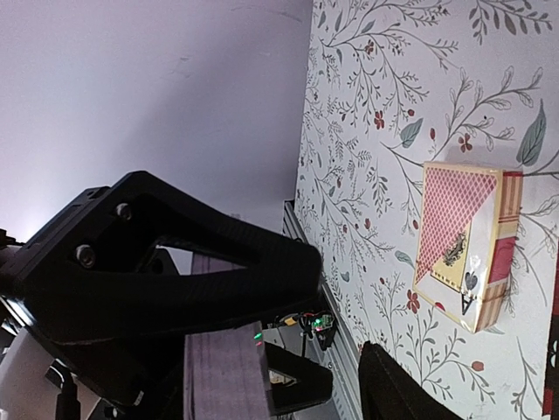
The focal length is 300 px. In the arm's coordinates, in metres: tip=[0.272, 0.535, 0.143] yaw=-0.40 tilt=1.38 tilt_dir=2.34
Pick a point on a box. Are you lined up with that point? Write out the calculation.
Box: pixel (470, 201)
Where the gripper would land if lowered straight down: (285, 361)
Gap right in the picture ≈ -0.026 m (as if seen from straight overhead; perspective puts the point's pixel right of the landing spot)
Gap up in the picture ≈ 0.051 m
Picture right, in the arm's axes = (cos(yaw), sin(yaw)) = (cos(-0.40), sin(-0.40)) = (0.921, -0.389)
Picture up, in the arm's axes = (-sin(yaw), cos(yaw)) = (0.389, 0.921)
Move = gap right · picture right + gap up · picture up = -0.026 · (0.921, -0.389) + 0.051 · (0.389, 0.921) = (-0.004, 0.057) m
Goal = tip + move = (0.272, 0.535) + (-0.004, 0.057) = (0.268, 0.592) m
Length of the move = √((-0.004)² + 0.057²) = 0.057 m
Lined up (within 0.02 m)? 0.057 ≥ 0.02, so no
